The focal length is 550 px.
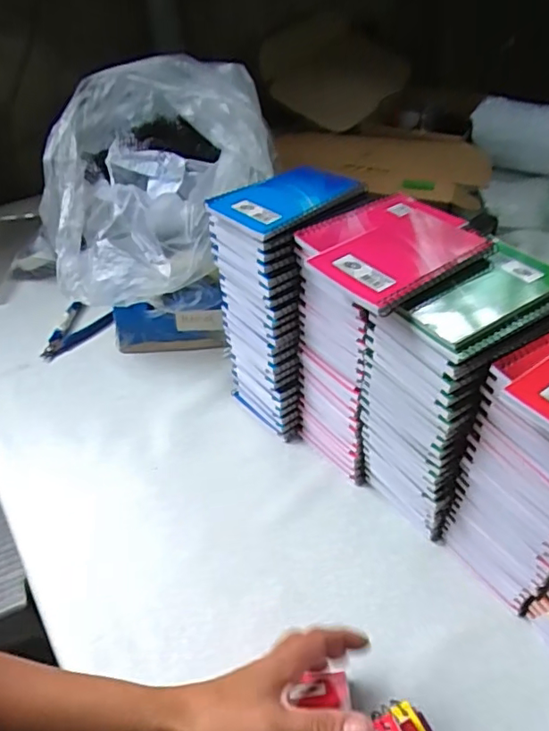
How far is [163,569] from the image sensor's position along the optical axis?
1.642ft

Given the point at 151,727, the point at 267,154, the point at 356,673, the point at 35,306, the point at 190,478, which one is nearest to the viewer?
the point at 151,727

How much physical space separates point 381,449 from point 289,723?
254 millimetres

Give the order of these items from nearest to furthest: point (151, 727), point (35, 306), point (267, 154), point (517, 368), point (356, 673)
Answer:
point (151, 727)
point (517, 368)
point (356, 673)
point (267, 154)
point (35, 306)

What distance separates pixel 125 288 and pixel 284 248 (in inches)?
8.82

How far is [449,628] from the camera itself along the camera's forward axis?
1.522ft

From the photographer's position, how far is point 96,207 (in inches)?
27.62

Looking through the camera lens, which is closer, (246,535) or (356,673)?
(356,673)

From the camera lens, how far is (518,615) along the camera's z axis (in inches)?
18.33

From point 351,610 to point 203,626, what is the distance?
12.8 centimetres

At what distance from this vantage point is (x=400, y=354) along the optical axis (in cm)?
41.9

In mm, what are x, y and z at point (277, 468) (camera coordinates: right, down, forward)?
(3, 110, 584)

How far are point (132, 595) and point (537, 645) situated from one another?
1.127ft

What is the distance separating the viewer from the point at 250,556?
1.679ft

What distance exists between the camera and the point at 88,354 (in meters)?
0.726

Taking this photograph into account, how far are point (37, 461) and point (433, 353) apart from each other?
0.453m

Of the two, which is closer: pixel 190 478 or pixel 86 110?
pixel 190 478

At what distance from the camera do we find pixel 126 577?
498mm

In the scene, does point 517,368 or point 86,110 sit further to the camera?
point 86,110

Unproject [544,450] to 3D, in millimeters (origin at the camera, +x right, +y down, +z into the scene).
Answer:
(175, 55, 357)

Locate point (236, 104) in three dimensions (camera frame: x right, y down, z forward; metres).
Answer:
(-0.048, -0.328, 0.694)

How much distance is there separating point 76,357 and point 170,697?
0.494 m

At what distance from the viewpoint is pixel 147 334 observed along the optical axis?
717 mm
